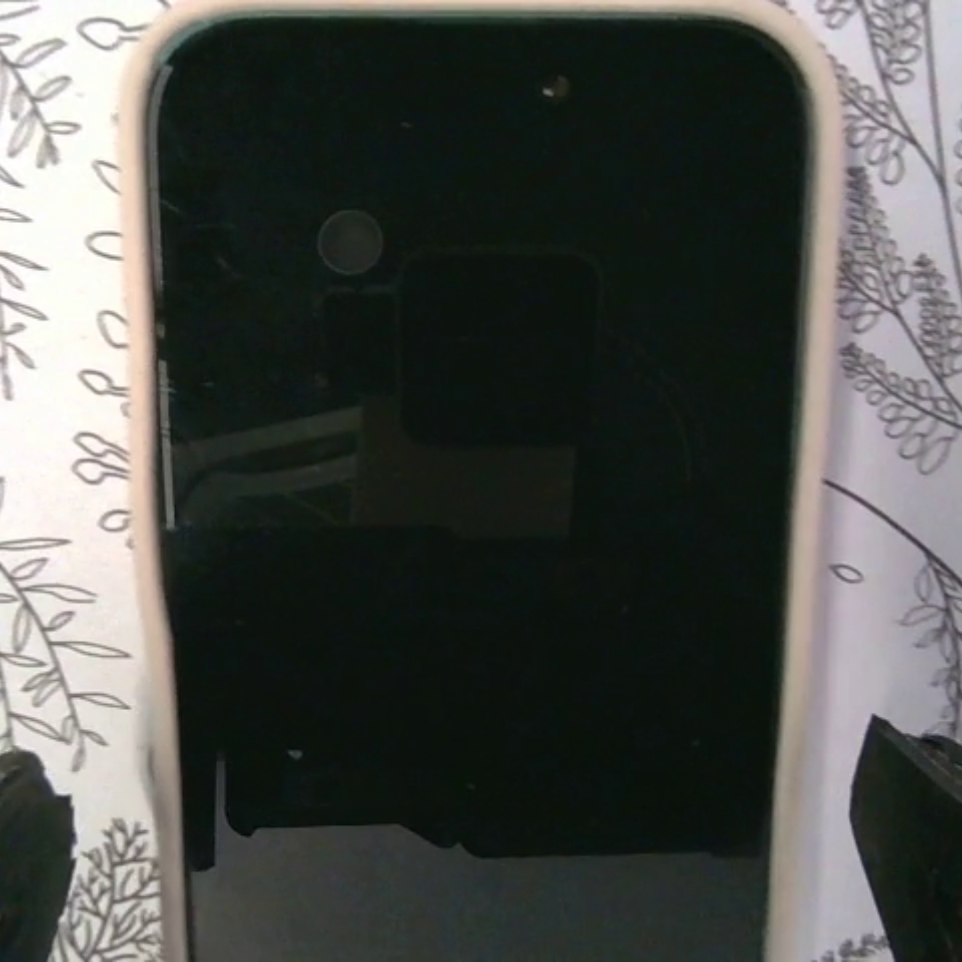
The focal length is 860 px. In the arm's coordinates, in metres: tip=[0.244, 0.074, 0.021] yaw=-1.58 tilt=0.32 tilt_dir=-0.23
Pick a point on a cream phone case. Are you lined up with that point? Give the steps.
Cream phone case: pixel (141, 329)
Going straight down, the gripper lands at: (471, 737)
Gap right in the picture ≈ -0.039 m
Gap up in the picture ≈ 0.052 m
Picture right, in the arm's axes = (cos(yaw), sin(yaw)) = (cos(-1.58), sin(-1.58)) = (-0.009, -1.000)
Picture up, in the arm's axes = (-sin(yaw), cos(yaw)) = (1.000, -0.009)
Move = gap right × picture right + gap up × picture up = -0.039 × (-0.009, -1.000) + 0.052 × (1.000, -0.009) = (0.052, 0.039) m
Target = tip + move = (0.244, 0.074) + (0.052, 0.039) = (0.296, 0.113) m
Length of the move = √(0.052² + 0.039²) = 0.065 m
Lined up (within 0.02 m)? 0.065 ≥ 0.02, so no
